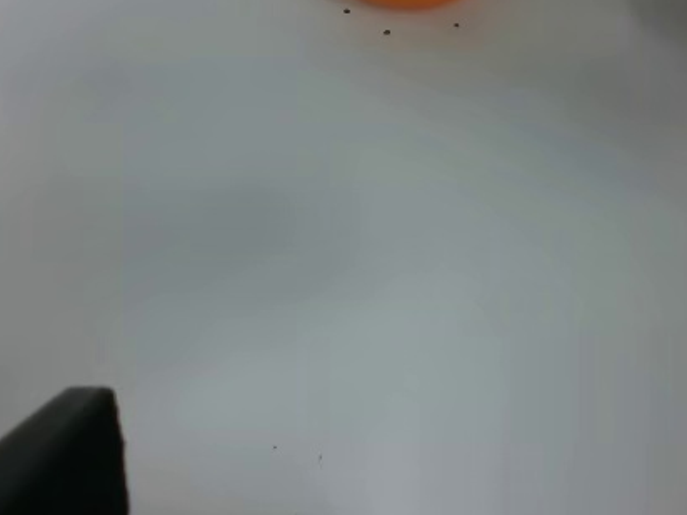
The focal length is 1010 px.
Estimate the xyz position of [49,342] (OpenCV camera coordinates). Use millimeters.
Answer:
(-114, 33, 408)

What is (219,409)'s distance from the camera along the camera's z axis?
15.37 inches

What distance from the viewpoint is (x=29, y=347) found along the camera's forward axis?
40.7cm

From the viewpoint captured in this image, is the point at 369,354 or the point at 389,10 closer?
the point at 369,354

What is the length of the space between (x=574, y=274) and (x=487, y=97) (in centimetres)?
9.7

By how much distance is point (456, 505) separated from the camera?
0.37 m

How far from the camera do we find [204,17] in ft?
1.60

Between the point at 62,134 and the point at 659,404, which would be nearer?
the point at 659,404

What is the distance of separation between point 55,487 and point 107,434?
0.048 feet

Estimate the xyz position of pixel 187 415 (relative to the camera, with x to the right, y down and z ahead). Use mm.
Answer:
(-58, 59, 390)

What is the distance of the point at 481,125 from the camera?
1.470ft

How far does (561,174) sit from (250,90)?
14.6cm

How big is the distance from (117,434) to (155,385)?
279 mm

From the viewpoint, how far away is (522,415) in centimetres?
38.2

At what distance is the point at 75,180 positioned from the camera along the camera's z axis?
1.460 feet

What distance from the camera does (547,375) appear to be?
1.277 feet

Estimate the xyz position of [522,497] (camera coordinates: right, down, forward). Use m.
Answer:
(0.065, 0.087, 0.367)

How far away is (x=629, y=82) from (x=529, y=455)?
0.18 meters

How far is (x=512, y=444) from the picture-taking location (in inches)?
14.83

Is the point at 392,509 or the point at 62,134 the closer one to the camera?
the point at 392,509

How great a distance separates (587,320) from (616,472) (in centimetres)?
6.1
